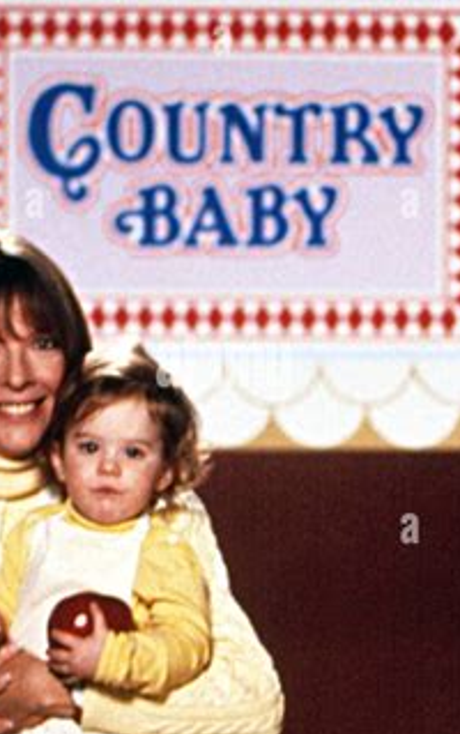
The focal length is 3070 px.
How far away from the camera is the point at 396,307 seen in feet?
16.2

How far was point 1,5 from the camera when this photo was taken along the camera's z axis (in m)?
4.91

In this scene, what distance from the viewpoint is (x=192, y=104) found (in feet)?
16.2

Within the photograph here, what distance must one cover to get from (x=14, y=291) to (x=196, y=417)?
35 cm

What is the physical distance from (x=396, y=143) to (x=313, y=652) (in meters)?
0.83

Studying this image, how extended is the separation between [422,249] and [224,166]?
0.35m

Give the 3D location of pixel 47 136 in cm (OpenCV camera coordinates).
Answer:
(-29, -37, 492)

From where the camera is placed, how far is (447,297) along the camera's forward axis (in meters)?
4.95

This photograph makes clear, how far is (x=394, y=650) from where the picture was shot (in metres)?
4.93

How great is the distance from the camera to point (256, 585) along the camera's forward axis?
4.92 m

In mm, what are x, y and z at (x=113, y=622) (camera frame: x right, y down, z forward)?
(-175, 385, 4622)

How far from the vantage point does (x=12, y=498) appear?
4719 mm

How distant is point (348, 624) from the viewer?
16.2ft

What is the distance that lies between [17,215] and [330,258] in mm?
507

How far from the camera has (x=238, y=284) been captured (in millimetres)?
4933

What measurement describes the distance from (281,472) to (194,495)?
19 cm

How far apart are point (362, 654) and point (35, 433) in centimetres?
66

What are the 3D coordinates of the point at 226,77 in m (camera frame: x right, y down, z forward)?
(-0.01, -0.47, 4.94)
